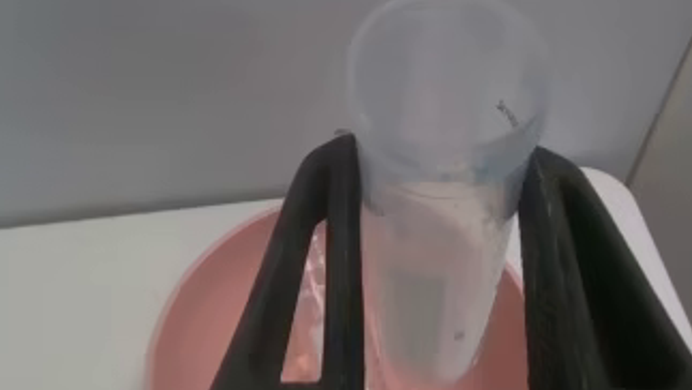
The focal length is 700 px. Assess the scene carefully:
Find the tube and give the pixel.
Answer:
(438,50)

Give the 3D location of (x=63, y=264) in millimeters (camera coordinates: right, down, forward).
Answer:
(-149, 37, 375)

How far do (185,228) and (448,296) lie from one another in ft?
0.888

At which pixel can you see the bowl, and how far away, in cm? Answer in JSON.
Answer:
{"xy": [187, 356], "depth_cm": 27.7}

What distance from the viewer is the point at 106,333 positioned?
1.147 ft

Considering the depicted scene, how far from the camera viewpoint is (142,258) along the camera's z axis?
375 mm

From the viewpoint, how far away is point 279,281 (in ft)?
0.316

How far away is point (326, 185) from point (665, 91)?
301mm

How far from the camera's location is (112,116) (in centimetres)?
34.0

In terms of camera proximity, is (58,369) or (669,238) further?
(669,238)

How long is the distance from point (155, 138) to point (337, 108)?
0.092 m

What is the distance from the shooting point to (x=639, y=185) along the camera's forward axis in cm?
42.3

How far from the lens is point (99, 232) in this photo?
38.7cm

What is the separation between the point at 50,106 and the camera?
0.330 meters

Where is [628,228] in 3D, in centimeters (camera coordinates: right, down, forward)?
(15.7, 1.8, 37.7)

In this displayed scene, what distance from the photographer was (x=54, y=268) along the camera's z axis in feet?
1.227

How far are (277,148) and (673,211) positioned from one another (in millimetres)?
270

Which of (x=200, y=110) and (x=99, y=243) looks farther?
(x=99, y=243)

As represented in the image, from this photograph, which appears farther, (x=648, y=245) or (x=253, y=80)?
(x=648, y=245)
